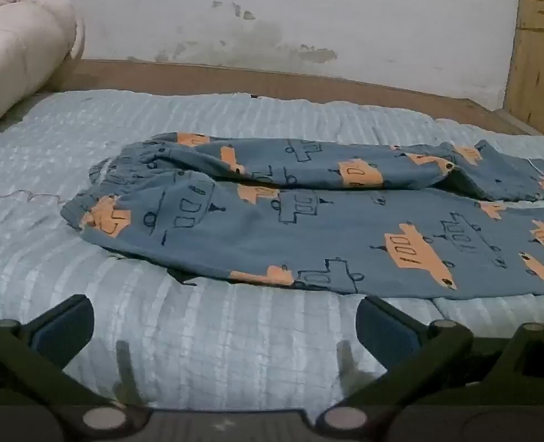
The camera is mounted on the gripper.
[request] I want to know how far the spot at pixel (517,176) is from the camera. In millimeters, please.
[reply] 528
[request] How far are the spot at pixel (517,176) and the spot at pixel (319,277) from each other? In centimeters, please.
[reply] 43.2
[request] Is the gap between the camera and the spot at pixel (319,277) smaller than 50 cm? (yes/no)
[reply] Yes.
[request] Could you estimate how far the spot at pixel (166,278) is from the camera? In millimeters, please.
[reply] 249
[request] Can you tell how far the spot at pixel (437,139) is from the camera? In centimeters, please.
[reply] 62.2
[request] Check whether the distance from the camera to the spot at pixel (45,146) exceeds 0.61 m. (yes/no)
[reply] No.
